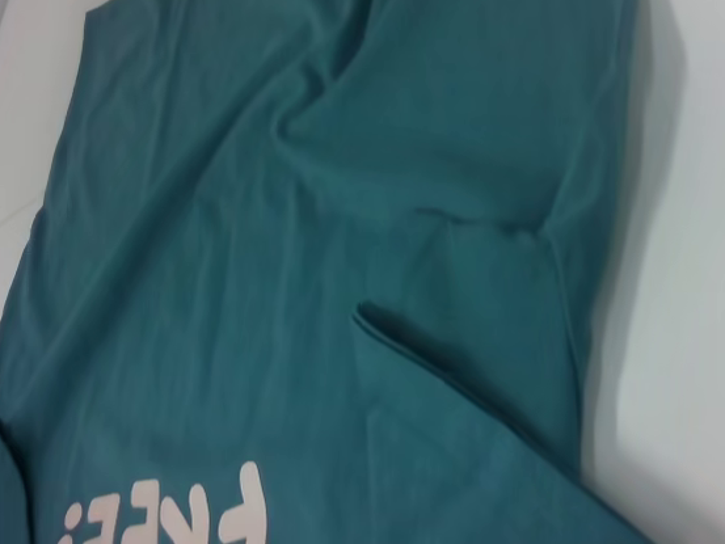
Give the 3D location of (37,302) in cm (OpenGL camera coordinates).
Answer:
(-23.0, -2.1, -56.9)

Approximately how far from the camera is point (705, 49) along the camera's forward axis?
0.252 meters

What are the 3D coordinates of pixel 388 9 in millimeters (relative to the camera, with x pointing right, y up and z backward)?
(12, 121, -370)

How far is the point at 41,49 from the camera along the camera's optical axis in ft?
2.780

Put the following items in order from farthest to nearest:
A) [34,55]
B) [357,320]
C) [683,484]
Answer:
1. [34,55]
2. [357,320]
3. [683,484]

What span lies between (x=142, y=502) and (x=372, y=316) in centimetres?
15.9

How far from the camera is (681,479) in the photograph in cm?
21.3

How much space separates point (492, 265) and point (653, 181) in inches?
2.25

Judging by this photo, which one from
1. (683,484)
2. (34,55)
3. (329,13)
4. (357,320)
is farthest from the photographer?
(34,55)

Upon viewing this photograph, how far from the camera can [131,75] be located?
60.2cm

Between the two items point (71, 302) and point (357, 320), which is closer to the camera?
point (357, 320)

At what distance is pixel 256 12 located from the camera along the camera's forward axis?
0.482 metres

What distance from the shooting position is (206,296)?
0.401 m

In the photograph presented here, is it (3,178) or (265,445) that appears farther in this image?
(3,178)

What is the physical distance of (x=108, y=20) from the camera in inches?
27.49

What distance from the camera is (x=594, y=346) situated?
244 millimetres

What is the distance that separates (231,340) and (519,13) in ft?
0.622

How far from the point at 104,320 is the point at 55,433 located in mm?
71

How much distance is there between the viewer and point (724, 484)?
20.6cm

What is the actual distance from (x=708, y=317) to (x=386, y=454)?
113 mm

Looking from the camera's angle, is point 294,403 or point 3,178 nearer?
point 294,403

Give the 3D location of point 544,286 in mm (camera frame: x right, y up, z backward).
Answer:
(58, -5, -251)

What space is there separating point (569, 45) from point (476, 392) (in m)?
0.129
